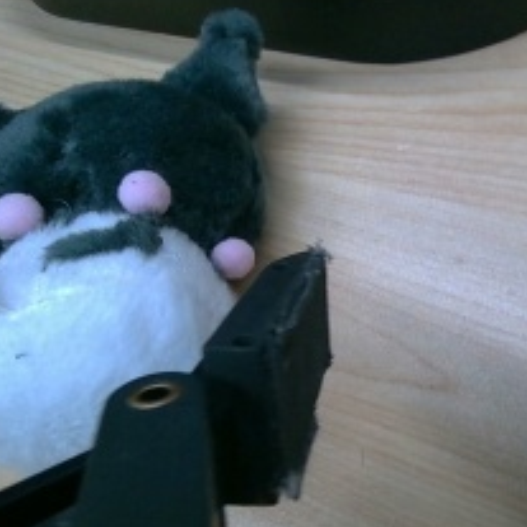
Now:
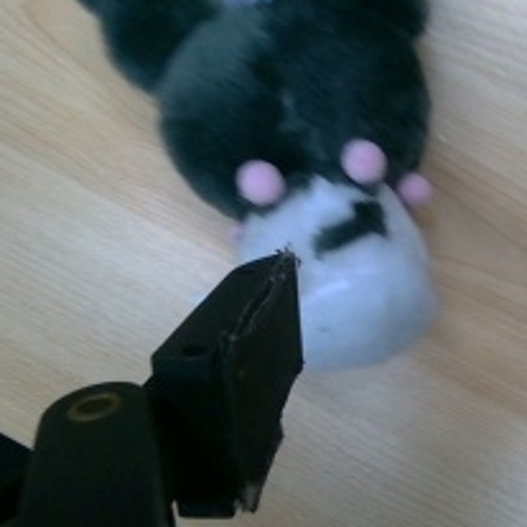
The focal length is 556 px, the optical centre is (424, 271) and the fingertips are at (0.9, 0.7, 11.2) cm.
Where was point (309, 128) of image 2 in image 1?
[87, 166]
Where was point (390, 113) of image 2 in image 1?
[194, 163]
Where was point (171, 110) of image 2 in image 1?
out of view
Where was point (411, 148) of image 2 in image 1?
[222, 205]
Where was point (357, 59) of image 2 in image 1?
[156, 112]
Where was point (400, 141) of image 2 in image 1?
[206, 192]
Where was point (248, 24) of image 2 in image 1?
[54, 100]
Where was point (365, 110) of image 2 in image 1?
[156, 151]
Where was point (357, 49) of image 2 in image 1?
[159, 106]
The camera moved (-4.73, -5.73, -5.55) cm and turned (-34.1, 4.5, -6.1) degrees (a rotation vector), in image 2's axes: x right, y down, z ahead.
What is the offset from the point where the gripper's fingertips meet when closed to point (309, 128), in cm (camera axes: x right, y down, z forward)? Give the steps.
In image 1: (87, 166)
Lens distortion: small
Without the rotation = (87, 166) rotated by (34.1, -4.5, 6.1) degrees = (-101, -376)
Parallax in y = -376 - 128 = -504 px
Pixels from centre = -376 - 271 = -647 px
Depth = (focal length * move down - pixels from centre * move ahead) / parallax = (556 * (-5.73) - (-647) * (-5.55)) / (-504) = (-3185.88 - 3590.85) / (-504) = -6776.73 / (-504) = 13.4 cm
Right of the camera = (x - centre x) * depth / focal length = (309 - 424) * 13.4 / 556 = -2.8 cm
Down from the camera = (y - centre y) * depth / focal length = (128 - 271) * 13.4 / 556 = -3.4 cm
From the fingertips = (right, down, depth) - fingertips = (-2.8, -3.4, 13.4) - (0.9, 0.7, 11.2) = (-3.7, -4.1, 2.2) cm
Between the fingers? no
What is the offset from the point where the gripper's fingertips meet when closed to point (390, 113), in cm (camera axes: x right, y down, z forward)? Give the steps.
In image 1: (194, 163)
Lens distortion: small
Without the rotation = (194, 163) rotated by (34.1, -4.5, 6.1) degrees = (70, -351)
Parallax in y = -351 - 113 = -464 px
Pixels from centre = -351 - 271 = -622 px
Depth = (focal length * move down - pixels from centre * move ahead) / parallax = (556 * (-5.73) - (-622) * (-5.55)) / (-464) = (-3185.88 - 3452.1) / (-464) = -6637.98 / (-464) = 14.3 cm
Right of the camera = (x - centre x) * depth / focal length = (390 - 424) * 14.3 / 556 = -0.9 cm
Down from the camera = (y - centre y) * depth / focal length = (113 - 271) * 14.3 / 556 = -4.1 cm
From the fingertips = (right, down, depth) - fingertips = (-0.9, -4.1, 14.3) - (0.9, 0.7, 11.2) = (-1.8, -4.8, 3.1) cm
Between the fingers? no
